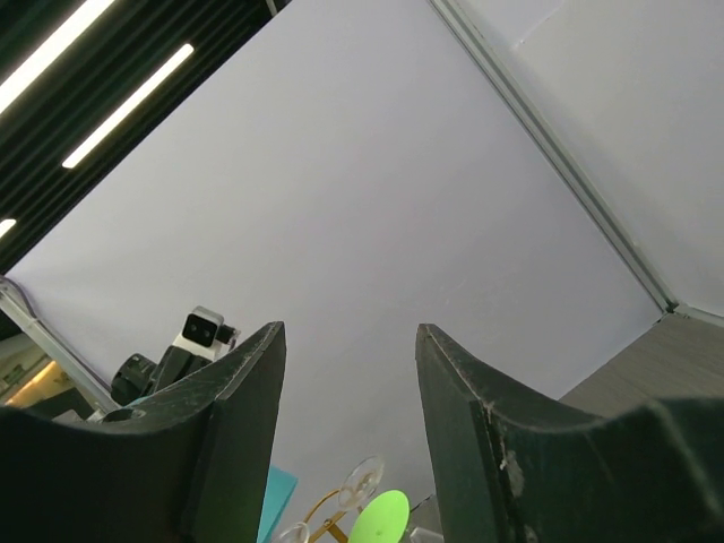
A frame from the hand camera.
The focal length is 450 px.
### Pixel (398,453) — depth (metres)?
0.970 metres

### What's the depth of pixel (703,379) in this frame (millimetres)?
698 millimetres

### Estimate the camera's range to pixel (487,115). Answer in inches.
33.9 inches

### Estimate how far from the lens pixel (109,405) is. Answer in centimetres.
92.5 centimetres

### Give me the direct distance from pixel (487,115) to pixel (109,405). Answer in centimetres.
97.1 centimetres

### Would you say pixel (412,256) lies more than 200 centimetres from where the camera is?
Nope

